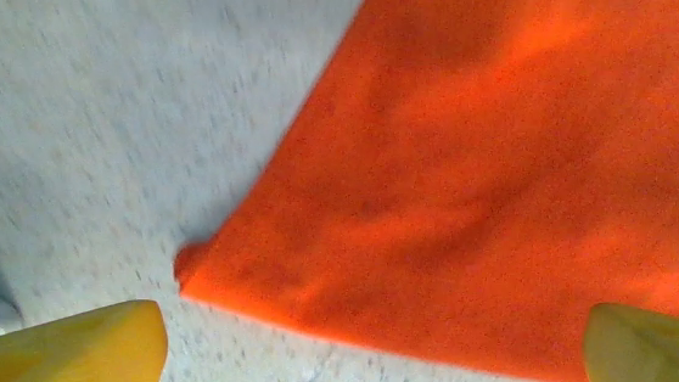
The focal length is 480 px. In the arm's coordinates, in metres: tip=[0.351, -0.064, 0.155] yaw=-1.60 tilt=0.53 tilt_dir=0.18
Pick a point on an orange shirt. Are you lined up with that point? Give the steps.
Orange shirt: pixel (522, 130)
Going straight down, the gripper lands at: (407, 236)
Offset right in the image ≈ 0.055 m
Offset up in the image ≈ 0.053 m
Image right, in the arm's axes = (cos(yaw), sin(yaw)) = (cos(-1.60), sin(-1.60)) = (-0.029, -1.000)
Image up, in the arm's axes = (-sin(yaw), cos(yaw)) = (1.000, -0.029)
Move = offset right × image right + offset up × image up = 0.055 × (-0.029, -1.000) + 0.053 × (1.000, -0.029) = (0.051, -0.057) m
New position = tip + move = (0.351, -0.064) + (0.051, -0.057) = (0.402, -0.121) m
Distance to move = √(0.051² + (-0.057)²) = 0.076 m
Lined up (within 0.02 m)? 0.076 ≥ 0.02, so no
